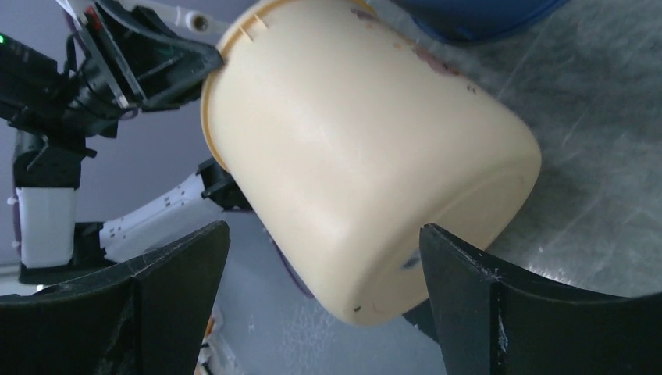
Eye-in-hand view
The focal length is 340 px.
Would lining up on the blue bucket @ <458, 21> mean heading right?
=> Yep
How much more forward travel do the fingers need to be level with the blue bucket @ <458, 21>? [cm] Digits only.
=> 24.9
